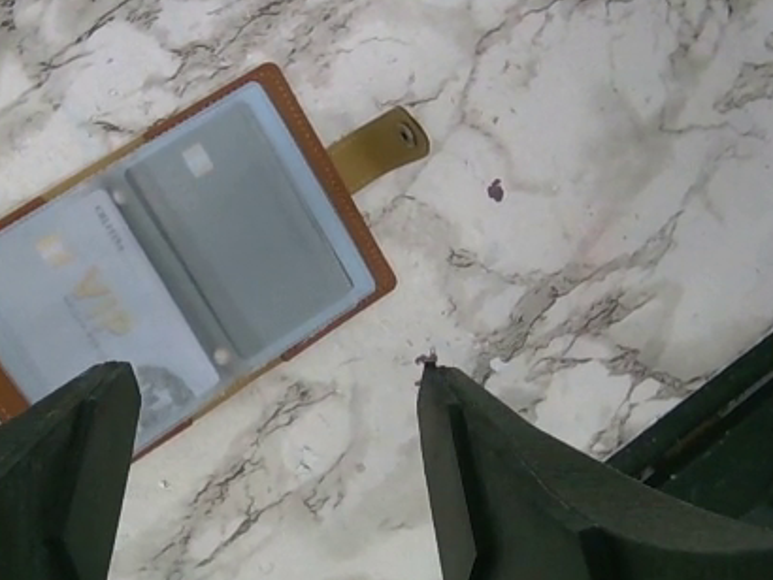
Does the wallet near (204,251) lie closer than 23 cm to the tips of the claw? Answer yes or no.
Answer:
yes
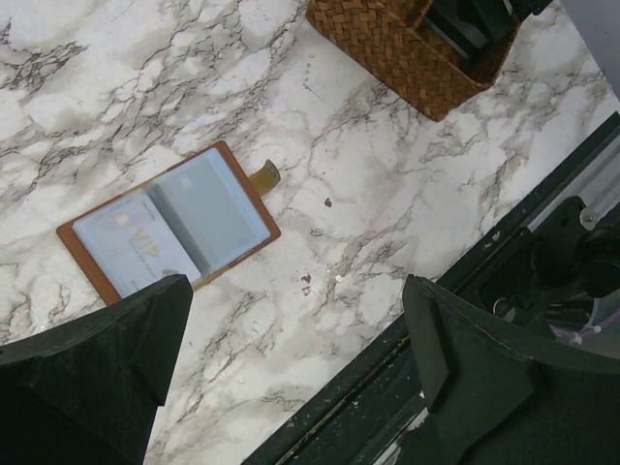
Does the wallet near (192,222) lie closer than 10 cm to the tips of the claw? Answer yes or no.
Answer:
no
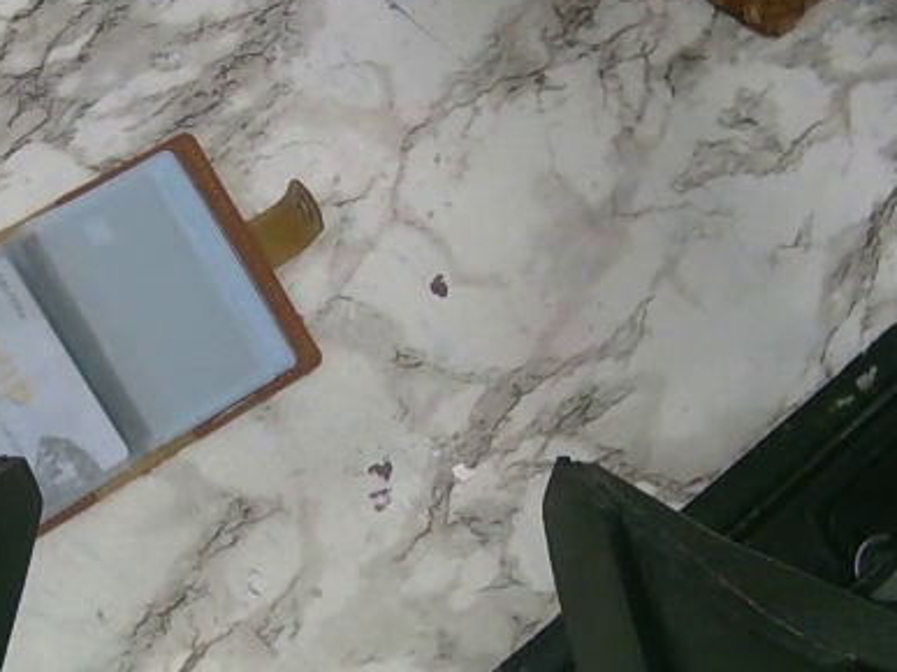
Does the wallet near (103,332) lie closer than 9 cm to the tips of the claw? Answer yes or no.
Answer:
no
